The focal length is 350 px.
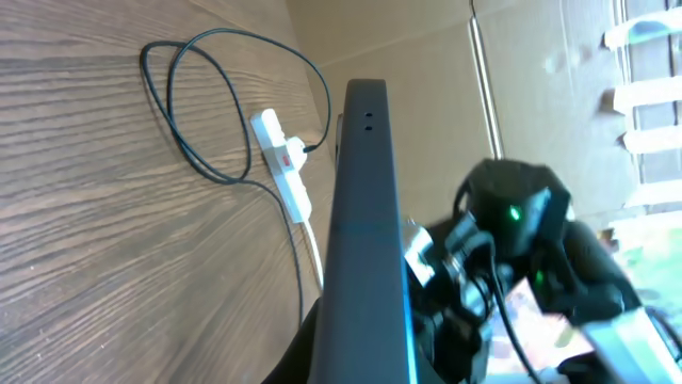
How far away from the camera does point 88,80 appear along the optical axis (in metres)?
0.294

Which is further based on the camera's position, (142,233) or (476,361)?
(142,233)

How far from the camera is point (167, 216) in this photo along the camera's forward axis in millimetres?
348

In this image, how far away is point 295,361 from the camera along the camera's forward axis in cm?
6.4

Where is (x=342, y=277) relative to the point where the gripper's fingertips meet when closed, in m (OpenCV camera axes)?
(0.001, -0.017, -0.029)

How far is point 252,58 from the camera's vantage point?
0.627 m

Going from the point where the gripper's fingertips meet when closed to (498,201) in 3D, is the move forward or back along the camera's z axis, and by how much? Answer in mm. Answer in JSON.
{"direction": "forward", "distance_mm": 150}

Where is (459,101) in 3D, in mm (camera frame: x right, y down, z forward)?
(304, -234, 888)

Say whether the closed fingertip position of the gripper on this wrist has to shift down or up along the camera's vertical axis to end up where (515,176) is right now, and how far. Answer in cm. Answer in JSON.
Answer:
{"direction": "up", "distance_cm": 4.6}

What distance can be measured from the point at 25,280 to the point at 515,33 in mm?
967

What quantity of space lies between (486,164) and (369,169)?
0.723 feet

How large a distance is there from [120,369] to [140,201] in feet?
0.461

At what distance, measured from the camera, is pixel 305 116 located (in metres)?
0.854

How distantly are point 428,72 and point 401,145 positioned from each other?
200 millimetres

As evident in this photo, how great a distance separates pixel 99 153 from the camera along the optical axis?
11.37 inches

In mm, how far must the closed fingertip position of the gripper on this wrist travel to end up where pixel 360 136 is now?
51

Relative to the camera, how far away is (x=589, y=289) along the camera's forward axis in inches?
10.72

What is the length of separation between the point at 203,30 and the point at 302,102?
1.241 ft

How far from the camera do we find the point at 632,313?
282 millimetres

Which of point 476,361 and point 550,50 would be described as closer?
point 476,361

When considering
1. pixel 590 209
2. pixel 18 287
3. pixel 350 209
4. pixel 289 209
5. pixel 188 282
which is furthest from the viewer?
pixel 590 209

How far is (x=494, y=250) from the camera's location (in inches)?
10.43

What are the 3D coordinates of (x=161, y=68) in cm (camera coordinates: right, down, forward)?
(-20.1, -13.9, 38.4)

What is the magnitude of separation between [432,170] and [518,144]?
0.225 m

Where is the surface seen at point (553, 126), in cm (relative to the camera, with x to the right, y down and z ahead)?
(52.8, -16.6, 85.6)

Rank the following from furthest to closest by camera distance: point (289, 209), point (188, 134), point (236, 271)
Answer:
point (289, 209) > point (236, 271) > point (188, 134)

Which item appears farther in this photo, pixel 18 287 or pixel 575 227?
pixel 575 227
